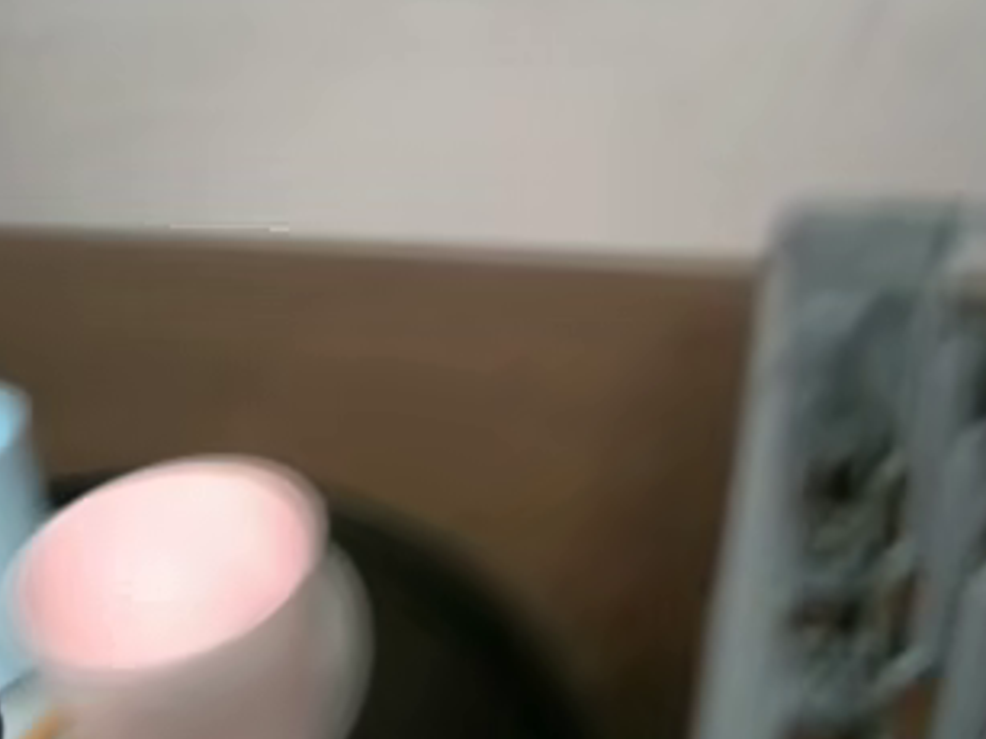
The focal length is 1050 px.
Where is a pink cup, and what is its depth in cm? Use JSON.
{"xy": [162, 579], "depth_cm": 29.9}
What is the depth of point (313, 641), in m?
0.269
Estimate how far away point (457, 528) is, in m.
0.412
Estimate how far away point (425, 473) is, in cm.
44.7
